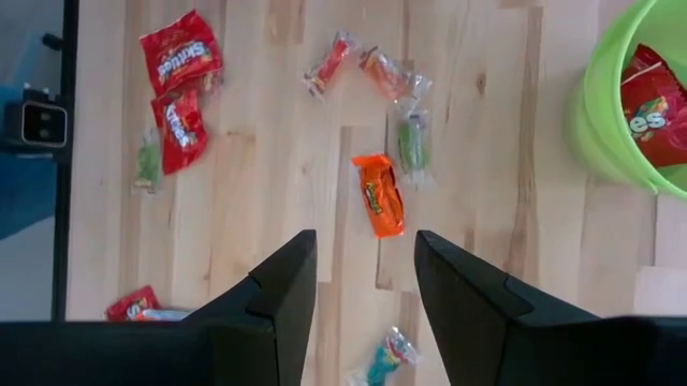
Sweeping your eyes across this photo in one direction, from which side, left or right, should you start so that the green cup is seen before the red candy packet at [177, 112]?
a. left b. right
b
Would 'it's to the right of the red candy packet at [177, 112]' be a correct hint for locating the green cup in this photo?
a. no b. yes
b
